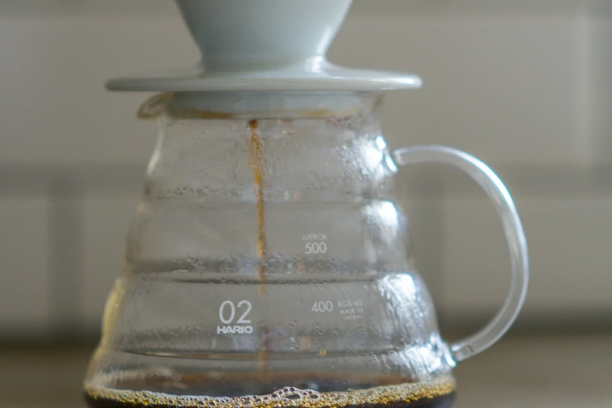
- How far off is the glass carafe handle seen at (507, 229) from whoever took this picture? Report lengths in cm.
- 69.4 cm
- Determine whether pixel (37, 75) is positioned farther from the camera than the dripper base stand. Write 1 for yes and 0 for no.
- 1
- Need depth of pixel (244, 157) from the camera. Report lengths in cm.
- 68.0 cm
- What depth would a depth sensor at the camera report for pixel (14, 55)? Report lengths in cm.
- 103.3 cm
